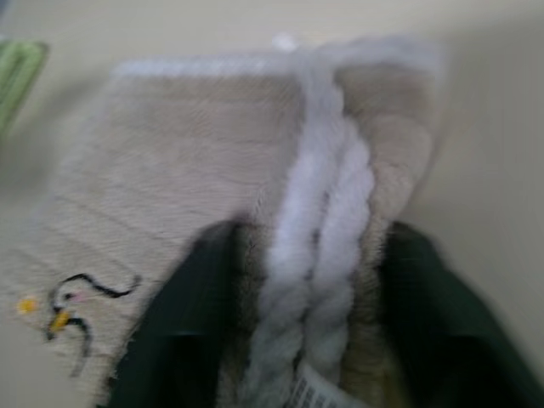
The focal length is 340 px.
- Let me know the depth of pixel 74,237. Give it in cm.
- 12.9 centimetres.
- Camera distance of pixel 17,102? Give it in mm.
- 319 millimetres.
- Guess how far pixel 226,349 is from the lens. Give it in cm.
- 7.4 centimetres.
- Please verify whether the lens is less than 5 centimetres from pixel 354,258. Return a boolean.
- False
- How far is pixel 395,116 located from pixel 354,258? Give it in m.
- 0.040 metres.
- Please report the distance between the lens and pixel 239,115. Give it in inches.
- 4.6 inches.
